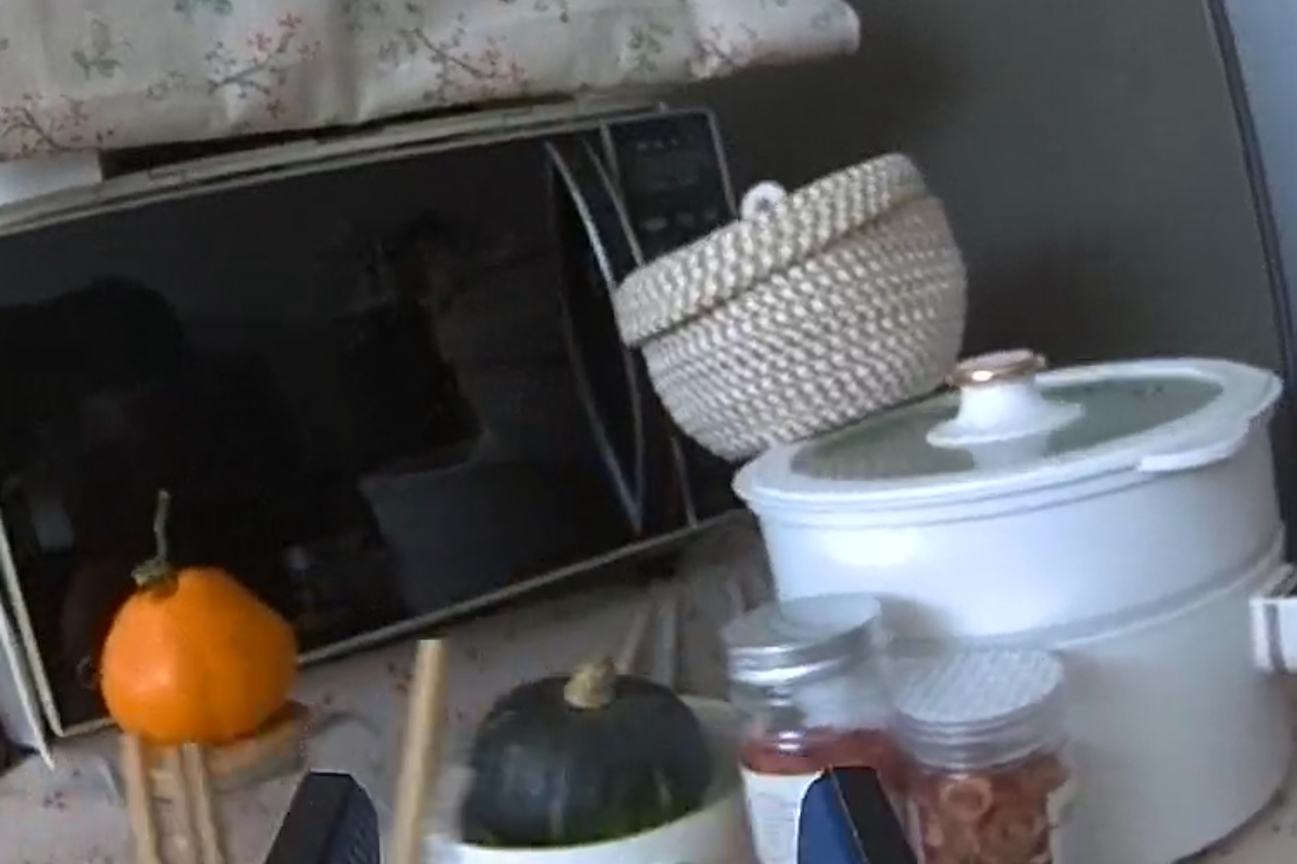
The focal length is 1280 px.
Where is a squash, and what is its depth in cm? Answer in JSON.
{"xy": [199, 661], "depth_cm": 47.8}
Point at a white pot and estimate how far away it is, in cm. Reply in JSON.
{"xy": [1099, 513], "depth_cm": 42.0}
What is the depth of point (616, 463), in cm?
73.6
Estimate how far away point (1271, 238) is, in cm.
64.4
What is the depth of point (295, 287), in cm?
63.1
